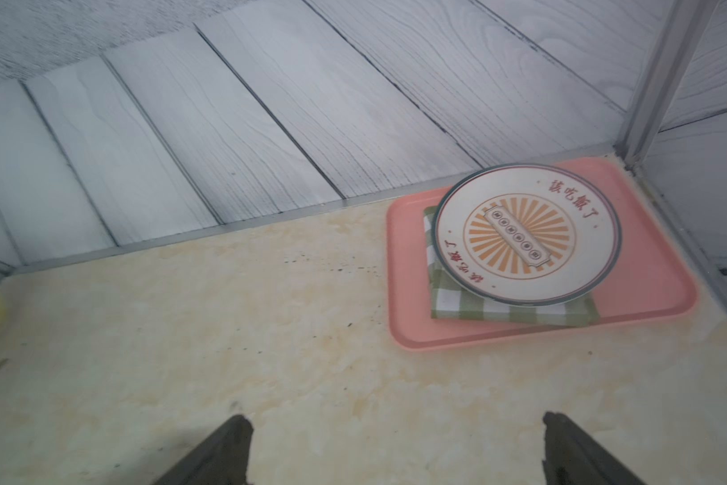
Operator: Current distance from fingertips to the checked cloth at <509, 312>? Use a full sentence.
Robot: The straight-line distance between the gripper tips and the checked cloth at <509, 312> is 8.8 inches.
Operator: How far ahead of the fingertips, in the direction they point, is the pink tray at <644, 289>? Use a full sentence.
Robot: The approach-axis offset between the TCP and the pink tray at <644, 289> is 7.5 inches.
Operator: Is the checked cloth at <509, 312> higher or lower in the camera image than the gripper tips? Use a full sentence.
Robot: In the camera image, the checked cloth at <509, 312> appears higher than the gripper tips.
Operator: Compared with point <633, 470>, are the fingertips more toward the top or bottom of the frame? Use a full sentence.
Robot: The fingertips are closer to the top edge than point <633, 470>.
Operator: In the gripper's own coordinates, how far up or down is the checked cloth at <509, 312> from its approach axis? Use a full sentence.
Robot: In the end effector's frame, the vertical correction needed to align with the checked cloth at <509, 312> is 3.7 inches down.
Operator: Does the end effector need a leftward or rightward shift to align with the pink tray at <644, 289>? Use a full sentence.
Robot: To grasp the pink tray at <644, 289>, the jaws have to slide right.
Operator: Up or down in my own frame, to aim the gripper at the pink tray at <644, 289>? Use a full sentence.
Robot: In the end effector's frame, pointing straight at the pink tray at <644, 289> requires the gripper to move down.
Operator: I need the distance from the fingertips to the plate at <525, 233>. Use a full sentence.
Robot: The gap from the gripper tips to the plate at <525, 233> is around 11.2 inches.
